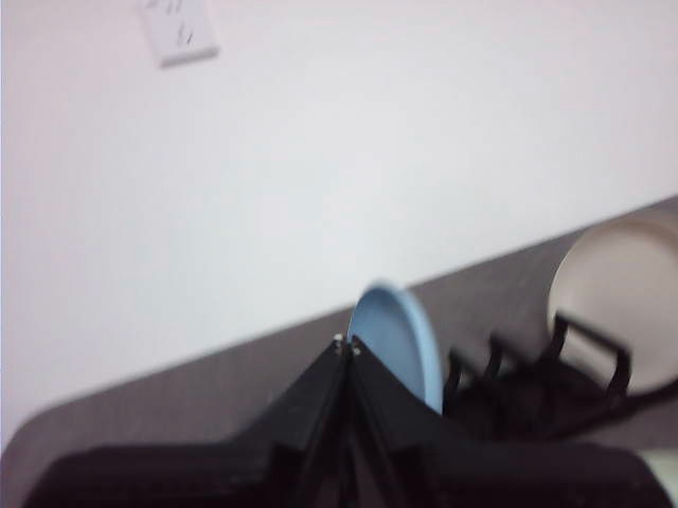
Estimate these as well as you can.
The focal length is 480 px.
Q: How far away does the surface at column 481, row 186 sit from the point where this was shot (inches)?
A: approx. 35.1 in
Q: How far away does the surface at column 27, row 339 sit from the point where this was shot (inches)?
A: approx. 28.9 in
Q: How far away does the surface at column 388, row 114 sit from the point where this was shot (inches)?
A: approx. 32.0 in
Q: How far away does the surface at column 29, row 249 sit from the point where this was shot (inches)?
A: approx. 28.0 in
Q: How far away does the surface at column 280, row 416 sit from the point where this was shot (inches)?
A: approx. 3.5 in
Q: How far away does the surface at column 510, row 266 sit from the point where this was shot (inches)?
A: approx. 34.3 in
